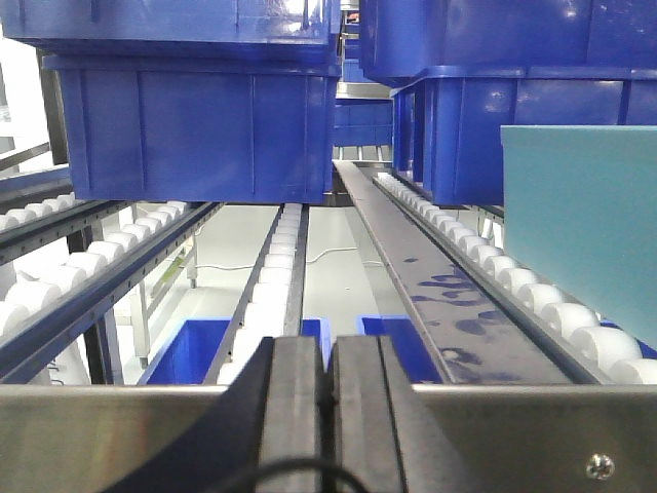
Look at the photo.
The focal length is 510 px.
What's the z-distance of the surface at x=543, y=288 from the camera?
(A) 228 mm
(B) 460 mm
(C) 654 mm
(D) 324 mm
D
quick q: the surface at x=276, y=439 farther from cam than the surface at x=632, y=329?
(A) No
(B) Yes
A
How far is the surface at x=321, y=149 from me, looking through this camera?
(A) 629 mm
(B) 77 mm
(C) 313 mm
(D) 155 mm
A
What's the depth of the surface at x=287, y=380 in this frame?
(A) 419 mm
(B) 92 mm
(C) 197 mm
(D) 891 mm
B
